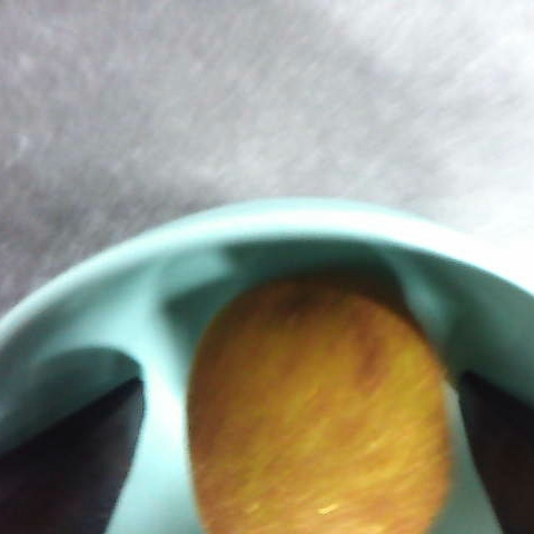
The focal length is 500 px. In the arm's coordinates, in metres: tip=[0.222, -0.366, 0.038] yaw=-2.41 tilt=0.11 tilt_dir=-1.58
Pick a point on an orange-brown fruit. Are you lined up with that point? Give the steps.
Orange-brown fruit: pixel (318, 413)
Spot straight below the gripper: (308, 388)
Error right in the image ≈ -0.001 m
Error up in the image ≈ 0.012 m (measured parallel to the ground, though from here the point appears below the landing spot)
Image right, in the arm's axes = (cos(yaw), sin(yaw)) = (cos(-2.41), sin(-2.41)) = (-0.744, -0.668)
Image up, in the arm's axes = (-sin(yaw), cos(yaw)) = (0.668, -0.744)
Move = error right × image right + error up × image up = -0.001 × (-0.744, -0.668) + 0.012 × (0.668, -0.744) = (0.009, -0.008) m
New position = tip + move = (0.222, -0.366) + (0.009, -0.008) = (0.231, -0.374) m
Length of the move = √(0.009² + (-0.008)²) = 0.012 m
Lined up (within 0.02 m)? 0.012 < 0.02, so yes
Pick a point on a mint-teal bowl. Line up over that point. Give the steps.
Mint-teal bowl: pixel (275, 228)
Spot straight below the gripper: (308, 388)
Error right in the image ≈ -0.008 m
Error up in the image ≈ 0.048 m
Image right, in the arm's axes = (cos(yaw), sin(yaw)) = (cos(-2.41), sin(-2.41)) = (-0.744, -0.668)
Image up, in the arm's axes = (-sin(yaw), cos(yaw)) = (0.668, -0.744)
Move = error right × image right + error up × image up = -0.008 × (-0.744, -0.668) + 0.048 × (0.668, -0.744) = (0.038, -0.030) m
New position = tip + move = (0.222, -0.366) + (0.038, -0.030) = (0.260, -0.396) m
Length of the move = √(0.038² + (-0.030)²) = 0.048 m
Lined up before the move (within 0.02 m)? 0.048 ≥ 0.02, so no
